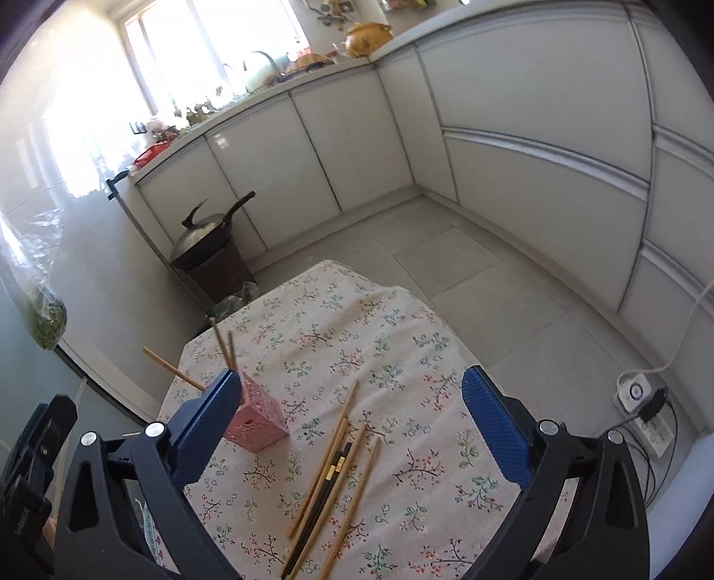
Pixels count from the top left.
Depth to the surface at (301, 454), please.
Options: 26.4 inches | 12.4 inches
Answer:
12.4 inches
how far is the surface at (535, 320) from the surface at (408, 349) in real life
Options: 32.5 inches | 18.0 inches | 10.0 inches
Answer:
18.0 inches
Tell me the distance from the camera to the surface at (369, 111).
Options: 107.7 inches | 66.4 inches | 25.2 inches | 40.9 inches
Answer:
40.9 inches
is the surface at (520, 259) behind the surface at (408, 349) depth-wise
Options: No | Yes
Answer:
Yes
